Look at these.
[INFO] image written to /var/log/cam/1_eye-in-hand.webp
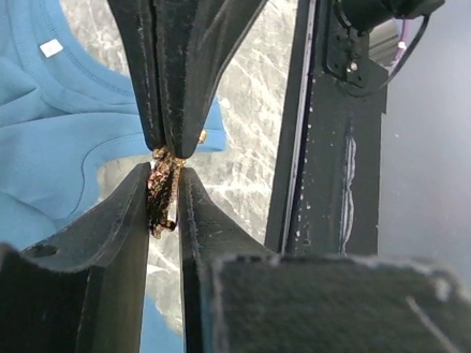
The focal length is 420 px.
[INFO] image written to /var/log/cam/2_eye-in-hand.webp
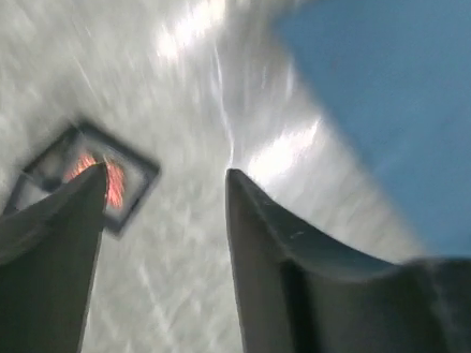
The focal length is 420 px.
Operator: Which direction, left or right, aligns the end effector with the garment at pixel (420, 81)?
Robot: right
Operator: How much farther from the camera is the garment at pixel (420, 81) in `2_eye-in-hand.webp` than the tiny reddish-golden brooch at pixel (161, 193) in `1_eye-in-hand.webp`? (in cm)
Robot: 11.1
